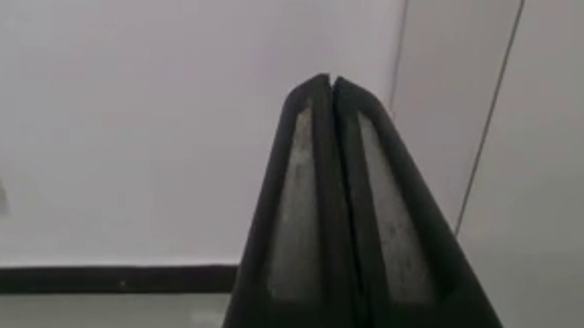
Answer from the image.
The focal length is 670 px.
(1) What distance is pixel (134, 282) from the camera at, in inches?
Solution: ~37.7 in
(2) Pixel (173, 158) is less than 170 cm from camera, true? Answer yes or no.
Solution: yes
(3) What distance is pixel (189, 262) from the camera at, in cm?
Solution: ~95.3 cm
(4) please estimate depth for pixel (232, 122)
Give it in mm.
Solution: ~781 mm
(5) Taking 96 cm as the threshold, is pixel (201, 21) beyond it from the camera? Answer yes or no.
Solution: no
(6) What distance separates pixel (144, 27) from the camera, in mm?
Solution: ~686 mm
